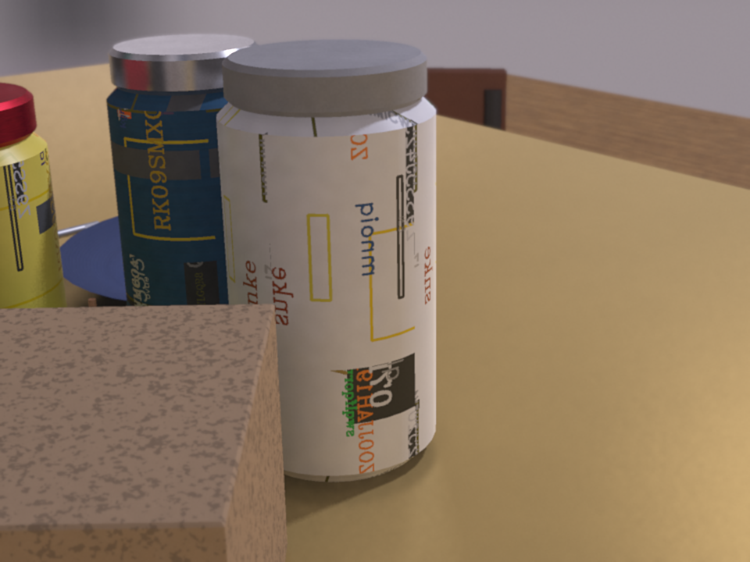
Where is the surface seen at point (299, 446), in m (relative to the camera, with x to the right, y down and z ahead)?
(-0.026, 0.058, 0.391)

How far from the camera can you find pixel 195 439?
10.05 inches

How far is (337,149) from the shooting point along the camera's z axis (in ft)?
1.156

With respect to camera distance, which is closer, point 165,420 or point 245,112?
point 165,420

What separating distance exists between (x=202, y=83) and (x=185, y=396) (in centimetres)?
17.3

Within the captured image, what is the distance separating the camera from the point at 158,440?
25.5cm

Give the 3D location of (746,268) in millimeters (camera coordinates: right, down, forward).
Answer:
(198, -6, 600)

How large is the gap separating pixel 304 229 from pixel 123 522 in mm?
155

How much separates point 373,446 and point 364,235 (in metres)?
0.078

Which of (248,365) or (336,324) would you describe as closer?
(248,365)

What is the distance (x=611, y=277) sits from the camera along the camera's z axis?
1.940 feet

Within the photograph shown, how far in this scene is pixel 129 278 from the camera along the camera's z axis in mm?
452

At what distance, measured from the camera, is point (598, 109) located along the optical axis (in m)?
5.549

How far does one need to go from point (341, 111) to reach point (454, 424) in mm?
146

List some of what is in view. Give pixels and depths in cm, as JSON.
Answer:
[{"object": "jar", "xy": [337, 243], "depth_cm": 36.3}]

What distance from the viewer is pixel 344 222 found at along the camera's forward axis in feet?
1.184

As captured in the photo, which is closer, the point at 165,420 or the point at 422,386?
the point at 165,420

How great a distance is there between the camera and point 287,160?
355mm
